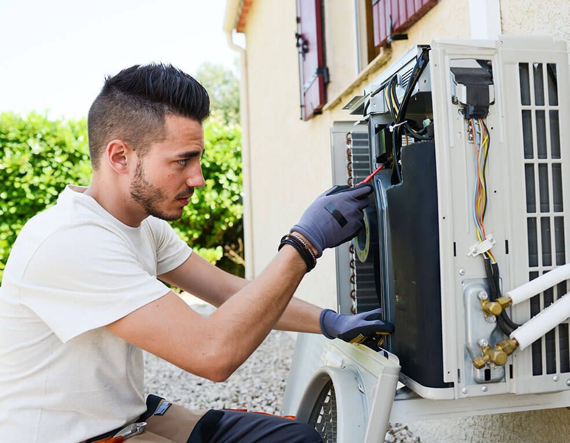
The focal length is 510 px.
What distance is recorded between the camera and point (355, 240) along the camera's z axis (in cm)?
154

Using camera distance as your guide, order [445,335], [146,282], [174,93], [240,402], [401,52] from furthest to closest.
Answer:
1. [240,402]
2. [401,52]
3. [174,93]
4. [146,282]
5. [445,335]

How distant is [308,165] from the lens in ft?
14.0

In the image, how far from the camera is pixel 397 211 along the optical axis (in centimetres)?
117

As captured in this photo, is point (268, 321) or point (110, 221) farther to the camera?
point (110, 221)

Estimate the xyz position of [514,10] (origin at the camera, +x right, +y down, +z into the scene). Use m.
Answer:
(0.69, -0.63, 1.54)

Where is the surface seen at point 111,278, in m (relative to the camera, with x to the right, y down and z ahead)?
(-0.41, 0.14, 1.22)

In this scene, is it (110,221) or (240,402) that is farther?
(240,402)

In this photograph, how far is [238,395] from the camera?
11.7ft

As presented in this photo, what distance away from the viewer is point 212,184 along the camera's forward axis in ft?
27.4

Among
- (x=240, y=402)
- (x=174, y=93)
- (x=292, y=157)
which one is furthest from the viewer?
(x=292, y=157)

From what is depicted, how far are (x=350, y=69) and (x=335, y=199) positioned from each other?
2526mm

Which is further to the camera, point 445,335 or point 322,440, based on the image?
point 322,440

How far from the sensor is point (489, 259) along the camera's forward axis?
3.42 ft

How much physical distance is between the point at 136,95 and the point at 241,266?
7.76 meters

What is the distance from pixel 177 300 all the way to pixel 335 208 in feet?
1.50

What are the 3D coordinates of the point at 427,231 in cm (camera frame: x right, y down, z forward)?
(29, 2, 105)

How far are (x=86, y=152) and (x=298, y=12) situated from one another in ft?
14.0

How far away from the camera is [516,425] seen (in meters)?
1.63

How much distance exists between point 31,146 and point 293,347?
467 cm

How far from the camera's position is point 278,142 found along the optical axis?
217 inches

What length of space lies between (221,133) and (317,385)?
7185 mm

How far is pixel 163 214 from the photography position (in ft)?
4.91
